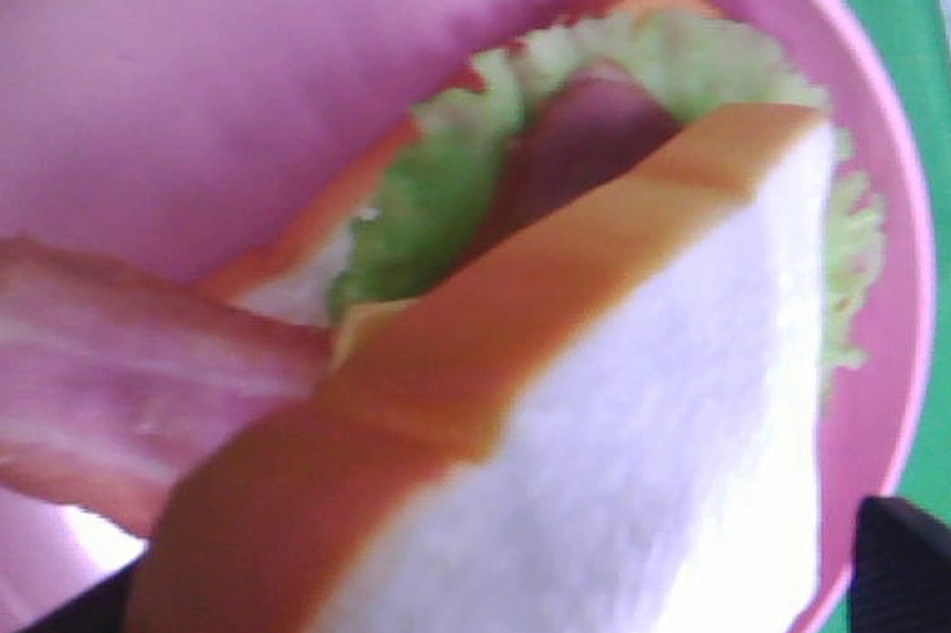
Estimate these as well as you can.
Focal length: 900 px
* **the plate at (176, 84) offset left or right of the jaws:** 59 millimeters left
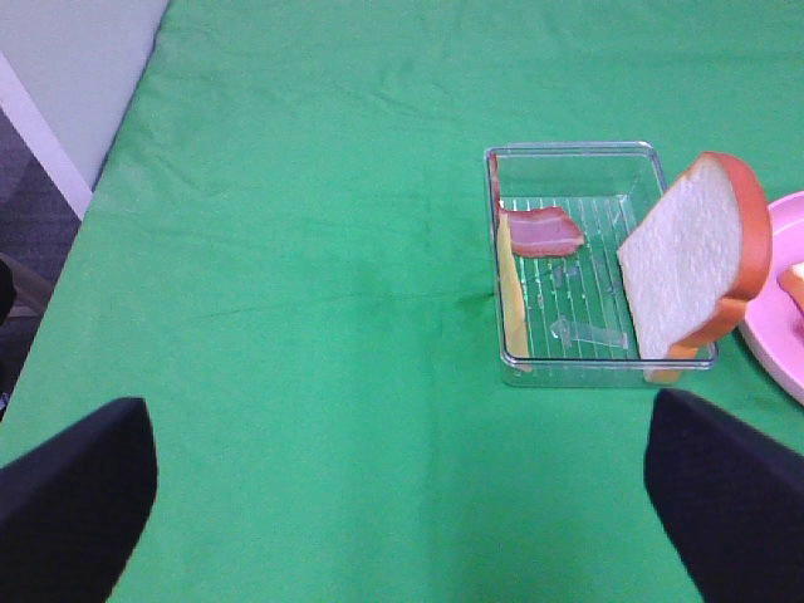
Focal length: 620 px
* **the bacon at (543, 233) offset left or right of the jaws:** 120 millimeters right
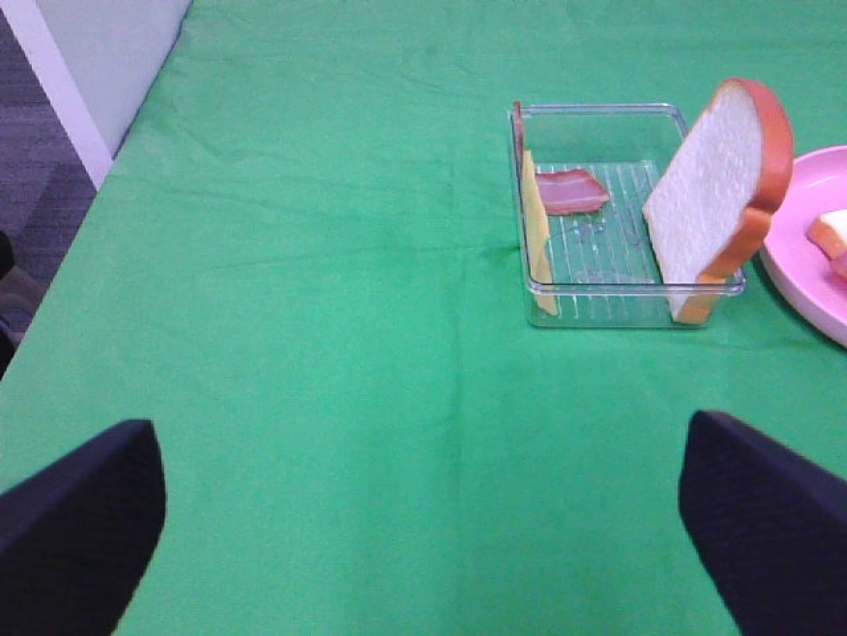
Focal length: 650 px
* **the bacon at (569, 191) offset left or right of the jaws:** 124 millimeters right
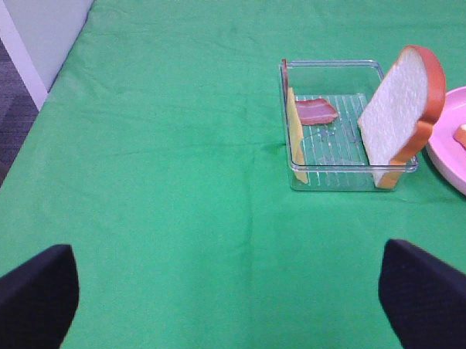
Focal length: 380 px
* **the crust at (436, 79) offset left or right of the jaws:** 198 millimeters right
